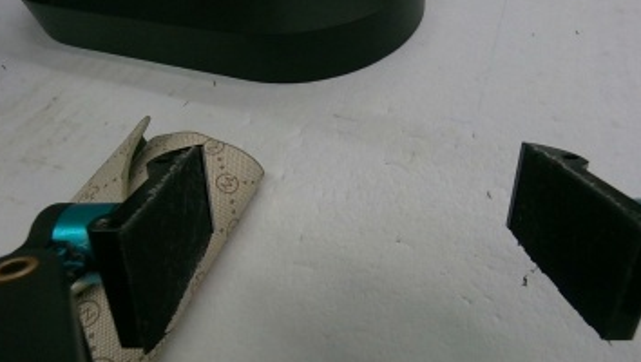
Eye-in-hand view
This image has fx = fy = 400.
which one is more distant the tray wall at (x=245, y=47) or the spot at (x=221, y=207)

The tray wall at (x=245, y=47) is deeper.

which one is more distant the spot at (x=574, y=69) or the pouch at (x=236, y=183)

The spot at (x=574, y=69) is deeper.

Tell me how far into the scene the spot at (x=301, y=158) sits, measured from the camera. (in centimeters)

Roughly 18.0 centimeters from the viewpoint.

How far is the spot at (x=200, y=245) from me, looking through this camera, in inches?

The spot at (x=200, y=245) sits about 3.8 inches away.

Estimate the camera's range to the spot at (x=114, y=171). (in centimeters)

14.5 centimeters or so.

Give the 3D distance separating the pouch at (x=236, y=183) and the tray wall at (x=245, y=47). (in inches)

I'd say 3.4 inches.

